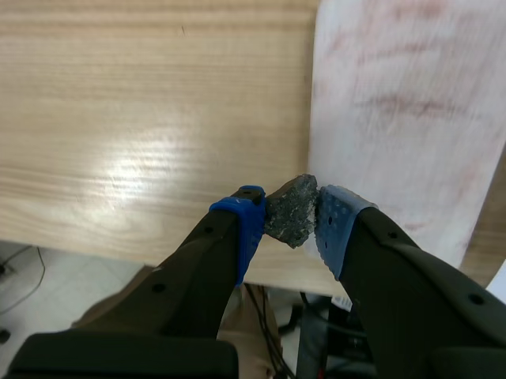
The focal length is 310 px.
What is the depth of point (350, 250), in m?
0.120
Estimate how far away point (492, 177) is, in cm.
11.6
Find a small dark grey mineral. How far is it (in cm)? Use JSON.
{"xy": [290, 212], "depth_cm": 14.1}
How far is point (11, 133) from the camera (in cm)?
15.9
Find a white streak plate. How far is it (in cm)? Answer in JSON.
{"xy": [403, 134], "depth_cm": 10.7}
